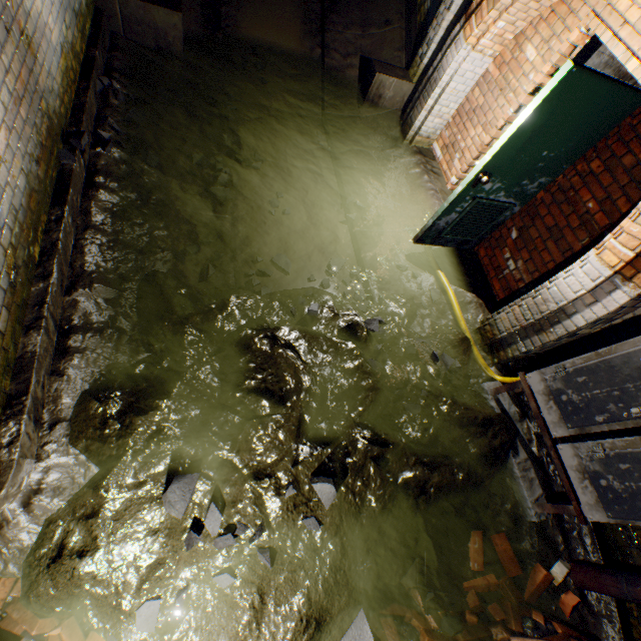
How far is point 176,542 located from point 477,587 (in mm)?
2635

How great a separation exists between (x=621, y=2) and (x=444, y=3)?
2428 mm

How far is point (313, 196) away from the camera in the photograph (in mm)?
4617

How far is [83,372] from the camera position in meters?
2.39

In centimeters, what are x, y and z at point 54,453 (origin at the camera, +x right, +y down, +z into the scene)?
(-174, 87, 210)

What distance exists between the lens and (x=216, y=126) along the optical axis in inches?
174

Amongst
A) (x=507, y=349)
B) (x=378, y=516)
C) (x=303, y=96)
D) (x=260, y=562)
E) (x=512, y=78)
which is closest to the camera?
(x=260, y=562)

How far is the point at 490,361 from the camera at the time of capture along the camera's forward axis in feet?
12.3

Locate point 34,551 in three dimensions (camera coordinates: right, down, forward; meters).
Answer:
(-1.72, 1.39, 1.93)

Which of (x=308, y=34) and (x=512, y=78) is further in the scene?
(x=308, y=34)

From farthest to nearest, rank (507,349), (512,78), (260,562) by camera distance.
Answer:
(512,78), (507,349), (260,562)

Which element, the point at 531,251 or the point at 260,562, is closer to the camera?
the point at 260,562

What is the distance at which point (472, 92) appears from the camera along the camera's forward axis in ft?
14.8

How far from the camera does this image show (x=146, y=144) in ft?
12.1

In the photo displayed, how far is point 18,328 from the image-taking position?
2.08m

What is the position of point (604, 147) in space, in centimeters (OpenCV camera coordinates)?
(271, -165, 306)

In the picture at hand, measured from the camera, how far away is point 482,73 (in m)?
4.36

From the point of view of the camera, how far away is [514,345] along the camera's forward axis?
11.4 feet

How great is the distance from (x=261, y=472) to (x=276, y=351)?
94 centimetres

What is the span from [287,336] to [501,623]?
3017 millimetres

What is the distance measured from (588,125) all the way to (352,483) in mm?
3773

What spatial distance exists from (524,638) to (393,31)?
8.11m

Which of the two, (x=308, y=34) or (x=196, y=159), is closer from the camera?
(x=196, y=159)
